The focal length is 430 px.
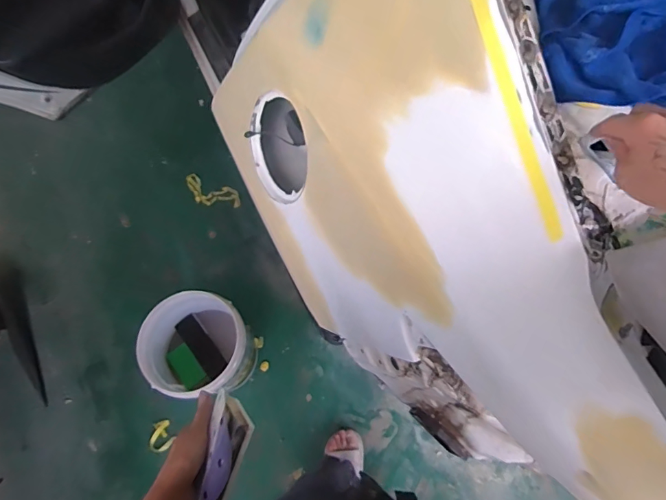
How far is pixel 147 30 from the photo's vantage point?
140.0 centimetres

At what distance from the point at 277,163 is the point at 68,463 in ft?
4.157

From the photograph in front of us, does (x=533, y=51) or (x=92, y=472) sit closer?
(x=533, y=51)

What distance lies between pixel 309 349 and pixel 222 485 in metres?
0.966

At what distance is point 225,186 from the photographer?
167.8 cm

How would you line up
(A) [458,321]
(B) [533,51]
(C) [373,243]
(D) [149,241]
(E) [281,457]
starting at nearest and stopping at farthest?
(B) [533,51] → (A) [458,321] → (C) [373,243] → (E) [281,457] → (D) [149,241]

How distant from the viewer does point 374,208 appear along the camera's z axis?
1.841 ft

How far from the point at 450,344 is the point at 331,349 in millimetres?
954

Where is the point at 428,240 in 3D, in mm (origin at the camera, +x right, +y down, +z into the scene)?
(117, -12, 522)

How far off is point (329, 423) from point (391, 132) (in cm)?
112.0

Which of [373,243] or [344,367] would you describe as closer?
[373,243]

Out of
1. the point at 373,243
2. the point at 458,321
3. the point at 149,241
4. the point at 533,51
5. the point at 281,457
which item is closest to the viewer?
the point at 533,51

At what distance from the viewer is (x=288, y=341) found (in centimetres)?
146.3

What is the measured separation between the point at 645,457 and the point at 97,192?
1.856 metres

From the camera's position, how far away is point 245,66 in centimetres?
73.4

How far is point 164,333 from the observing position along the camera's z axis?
1271mm

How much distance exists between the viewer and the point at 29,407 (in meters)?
1.381

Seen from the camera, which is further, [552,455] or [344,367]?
[344,367]

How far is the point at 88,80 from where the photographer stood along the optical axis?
130.3 cm

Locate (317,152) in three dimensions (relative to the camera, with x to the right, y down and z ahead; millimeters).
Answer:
(-22, -141, 619)

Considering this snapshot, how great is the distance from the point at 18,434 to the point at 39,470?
13.3 centimetres

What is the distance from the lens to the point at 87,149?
169.9 cm

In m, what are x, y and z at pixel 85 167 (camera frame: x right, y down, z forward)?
(-0.991, -0.331, 1.702)
